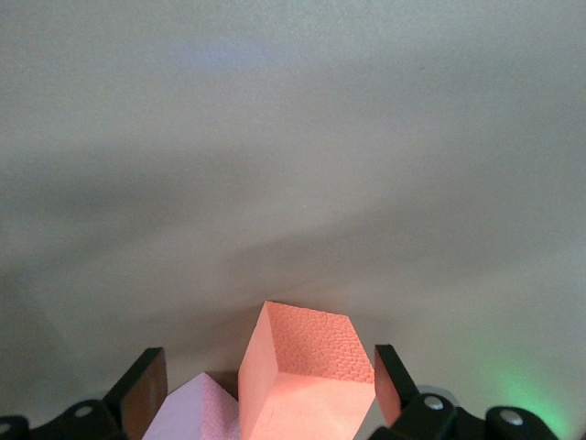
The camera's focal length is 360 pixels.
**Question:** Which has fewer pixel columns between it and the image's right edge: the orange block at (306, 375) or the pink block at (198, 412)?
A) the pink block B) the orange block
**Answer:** B

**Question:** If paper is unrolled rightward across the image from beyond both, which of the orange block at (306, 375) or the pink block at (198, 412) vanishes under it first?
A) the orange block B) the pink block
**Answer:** B

